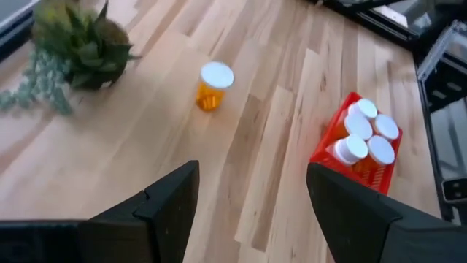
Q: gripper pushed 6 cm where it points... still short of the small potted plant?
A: Yep.
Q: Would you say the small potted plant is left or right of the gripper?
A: Left, no doubt.
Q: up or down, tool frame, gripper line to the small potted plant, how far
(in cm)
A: Shift 4.7 cm up to line up.
